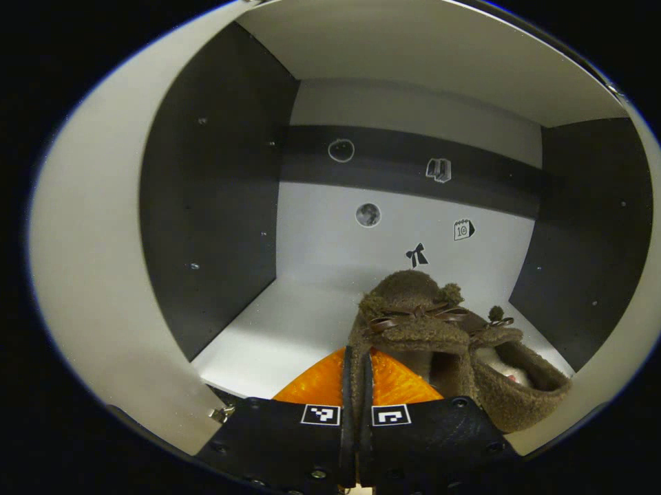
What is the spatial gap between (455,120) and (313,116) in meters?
0.247

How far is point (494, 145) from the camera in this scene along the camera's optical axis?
0.897 feet

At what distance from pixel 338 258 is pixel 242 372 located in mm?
273

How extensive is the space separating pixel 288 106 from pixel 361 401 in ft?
1.425

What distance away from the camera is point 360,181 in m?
0.347

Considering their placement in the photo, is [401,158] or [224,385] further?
[401,158]

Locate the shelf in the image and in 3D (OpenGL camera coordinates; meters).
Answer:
(277,337), at (-0.074, -0.134, -0.265)

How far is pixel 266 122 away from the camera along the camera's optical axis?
265mm

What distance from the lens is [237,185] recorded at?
24.9cm

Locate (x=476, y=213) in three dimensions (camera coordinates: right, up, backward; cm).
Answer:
(25.7, 7.1, -32.5)

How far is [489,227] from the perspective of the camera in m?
0.327

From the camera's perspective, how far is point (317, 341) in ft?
0.867

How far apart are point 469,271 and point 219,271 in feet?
1.382

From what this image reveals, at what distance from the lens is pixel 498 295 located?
363 mm

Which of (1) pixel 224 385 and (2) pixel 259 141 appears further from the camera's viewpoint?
(2) pixel 259 141

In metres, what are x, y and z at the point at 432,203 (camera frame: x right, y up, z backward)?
(0.170, 0.086, -0.337)

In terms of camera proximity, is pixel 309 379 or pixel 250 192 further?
pixel 250 192

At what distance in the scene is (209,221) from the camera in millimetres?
213
